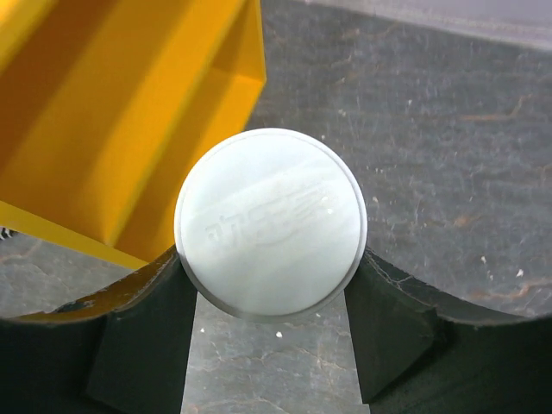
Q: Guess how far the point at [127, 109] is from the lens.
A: 30.1 centimeters.
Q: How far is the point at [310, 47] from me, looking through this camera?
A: 56.7 centimeters.
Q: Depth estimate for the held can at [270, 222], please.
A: 11.1 centimeters.
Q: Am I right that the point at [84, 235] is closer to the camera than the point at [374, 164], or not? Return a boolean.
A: True
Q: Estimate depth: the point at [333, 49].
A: 56.4 centimeters.
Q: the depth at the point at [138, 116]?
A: 30.0 centimeters.
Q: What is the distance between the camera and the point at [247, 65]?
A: 51.2 centimeters.
